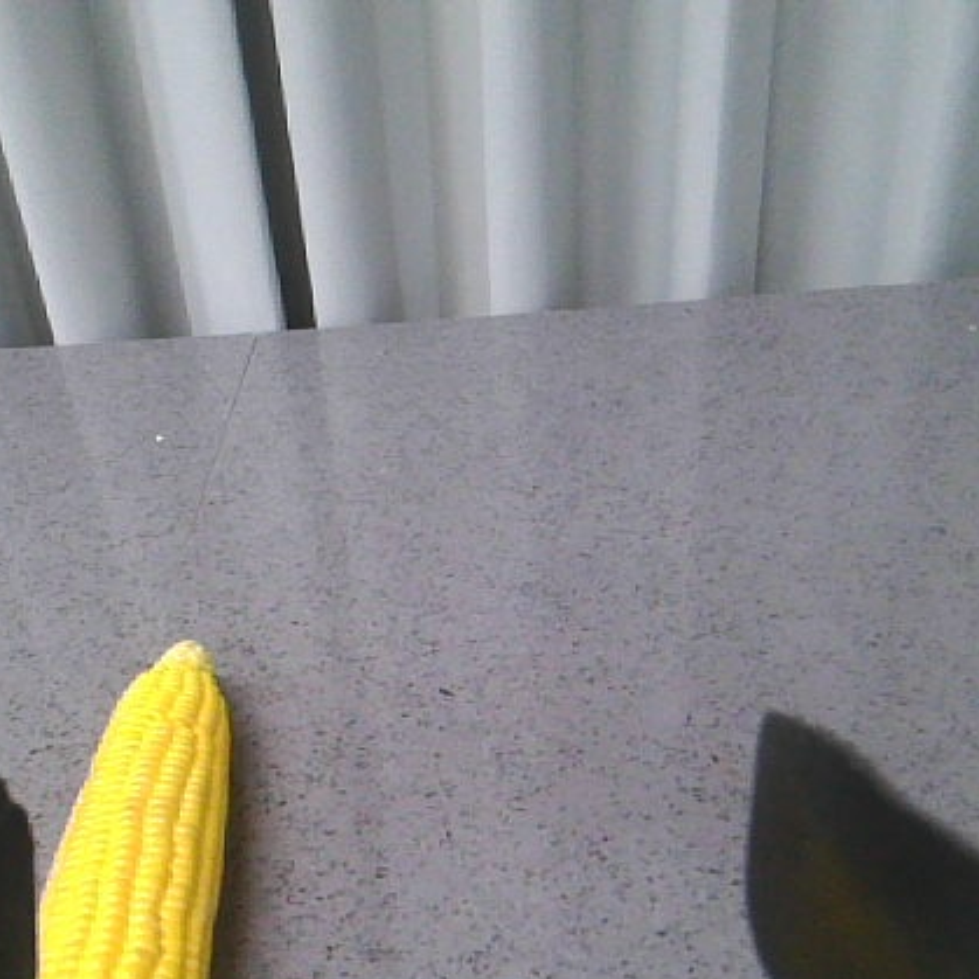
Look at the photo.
For the tool to point directly at the corn, does it move up or down in the camera picture? Answer: Nudge it down.
How much do the fingers need to go left or right to get in line with the corn? (in inches) Answer: Should be 3 inches to the left.
fingertips to the corn, forward component along the tool axis only? (in inches) Answer: Around 6 inches forward.
